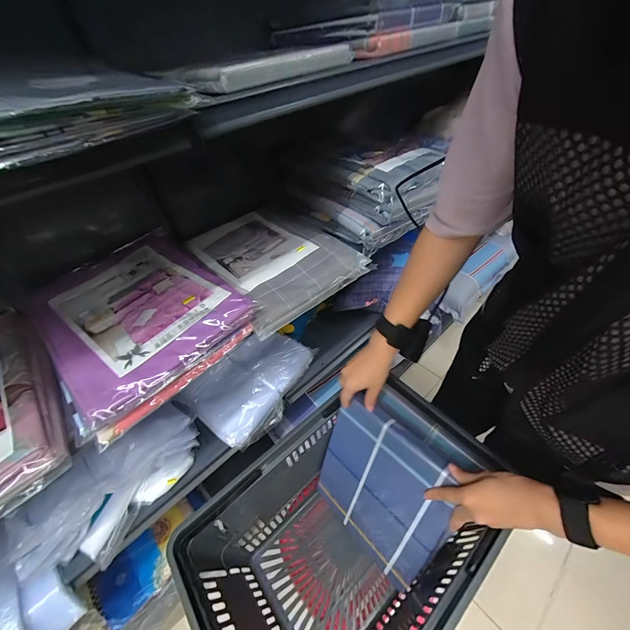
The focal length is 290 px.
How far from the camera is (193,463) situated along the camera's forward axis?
0.695 m

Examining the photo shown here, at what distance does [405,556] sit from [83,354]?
0.616 m

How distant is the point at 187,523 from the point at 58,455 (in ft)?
0.666

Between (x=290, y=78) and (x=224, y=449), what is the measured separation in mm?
772

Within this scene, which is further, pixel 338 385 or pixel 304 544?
pixel 338 385

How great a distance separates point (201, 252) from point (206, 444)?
475 mm

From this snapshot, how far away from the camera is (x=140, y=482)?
0.634 meters

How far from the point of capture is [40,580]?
1.814ft

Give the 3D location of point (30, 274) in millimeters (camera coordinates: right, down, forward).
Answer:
(-642, -91, 647)

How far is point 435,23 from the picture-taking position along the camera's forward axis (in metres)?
0.564

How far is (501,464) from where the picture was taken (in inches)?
17.74

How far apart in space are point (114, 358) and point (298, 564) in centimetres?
53.9

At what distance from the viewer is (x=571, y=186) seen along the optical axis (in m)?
0.204

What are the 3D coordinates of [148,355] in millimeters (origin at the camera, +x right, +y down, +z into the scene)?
(-248, 60, 428)

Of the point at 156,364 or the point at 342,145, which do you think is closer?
the point at 156,364

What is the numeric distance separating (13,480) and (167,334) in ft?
0.802

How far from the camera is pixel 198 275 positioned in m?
0.560

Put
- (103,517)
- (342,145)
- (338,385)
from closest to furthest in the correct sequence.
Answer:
(103,517) → (342,145) → (338,385)

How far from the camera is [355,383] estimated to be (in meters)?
0.466

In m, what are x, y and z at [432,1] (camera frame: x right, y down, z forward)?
(0.220, -0.585, 0.536)

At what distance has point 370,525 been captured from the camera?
546 mm

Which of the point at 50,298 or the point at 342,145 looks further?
the point at 342,145

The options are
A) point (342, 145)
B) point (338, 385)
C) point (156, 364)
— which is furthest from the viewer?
point (338, 385)
